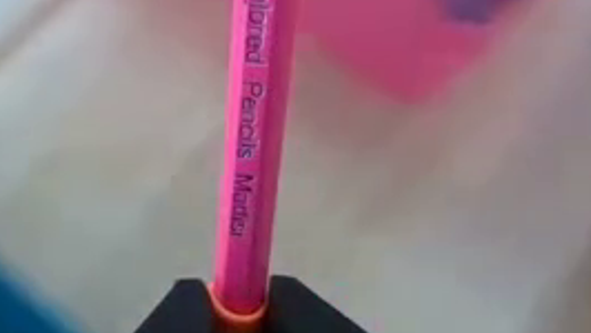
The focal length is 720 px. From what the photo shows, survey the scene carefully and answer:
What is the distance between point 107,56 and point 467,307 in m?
0.17

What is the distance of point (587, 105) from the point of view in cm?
31.4

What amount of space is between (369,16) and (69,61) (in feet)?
0.42

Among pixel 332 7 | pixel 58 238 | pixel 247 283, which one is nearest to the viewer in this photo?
pixel 247 283

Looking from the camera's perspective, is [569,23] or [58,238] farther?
[569,23]

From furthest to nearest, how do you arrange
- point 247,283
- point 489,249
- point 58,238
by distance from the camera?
point 489,249
point 58,238
point 247,283

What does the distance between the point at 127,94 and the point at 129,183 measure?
3.9 centimetres

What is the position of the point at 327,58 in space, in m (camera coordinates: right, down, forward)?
(0.012, -0.045, 0.308)

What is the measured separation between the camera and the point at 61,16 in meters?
0.30

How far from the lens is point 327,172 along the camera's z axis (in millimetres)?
288

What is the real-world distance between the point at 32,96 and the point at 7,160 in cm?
3.0

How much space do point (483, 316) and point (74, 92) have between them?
0.18 metres

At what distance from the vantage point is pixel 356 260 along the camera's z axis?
0.28 m

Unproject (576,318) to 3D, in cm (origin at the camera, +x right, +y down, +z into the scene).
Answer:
(10.0, 5.5, 27.8)

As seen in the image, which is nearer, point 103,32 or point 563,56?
point 103,32

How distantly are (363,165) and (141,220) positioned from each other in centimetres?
9.0

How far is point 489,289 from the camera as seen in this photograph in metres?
0.28

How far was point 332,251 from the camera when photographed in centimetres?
27.5

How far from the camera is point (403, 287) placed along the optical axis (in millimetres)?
273

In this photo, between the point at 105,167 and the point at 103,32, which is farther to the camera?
the point at 103,32

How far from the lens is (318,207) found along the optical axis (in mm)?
281

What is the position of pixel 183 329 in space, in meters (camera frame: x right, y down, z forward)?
(-0.013, 0.019, 0.084)

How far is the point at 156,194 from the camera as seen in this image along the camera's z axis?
27.5 centimetres
